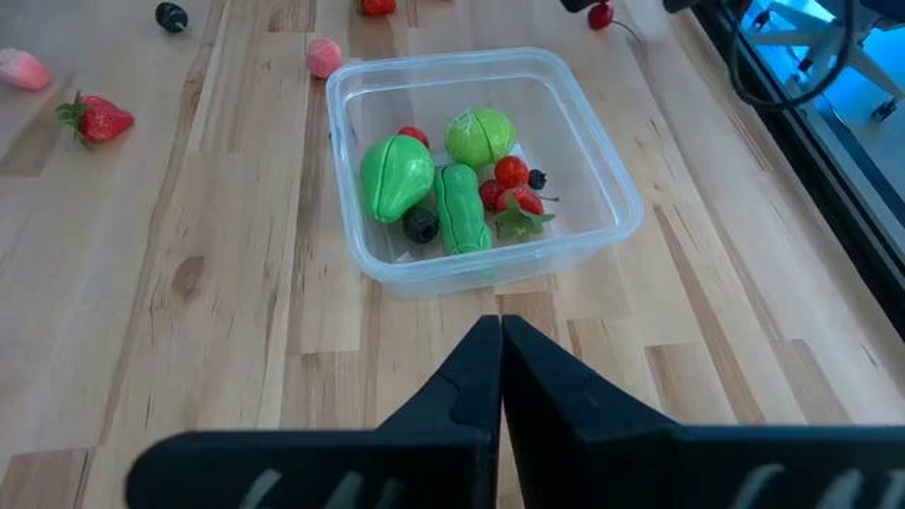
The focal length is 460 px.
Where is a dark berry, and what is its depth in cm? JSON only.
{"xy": [419, 221], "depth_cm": 31.5}
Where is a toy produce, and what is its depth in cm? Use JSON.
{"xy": [398, 163], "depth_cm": 30.2}
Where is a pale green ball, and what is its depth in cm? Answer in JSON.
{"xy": [478, 129], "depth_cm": 32.9}
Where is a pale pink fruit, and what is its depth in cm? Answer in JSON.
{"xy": [23, 71], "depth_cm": 35.3}
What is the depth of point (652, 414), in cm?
6.2
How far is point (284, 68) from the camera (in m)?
0.405
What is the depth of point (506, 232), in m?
0.320
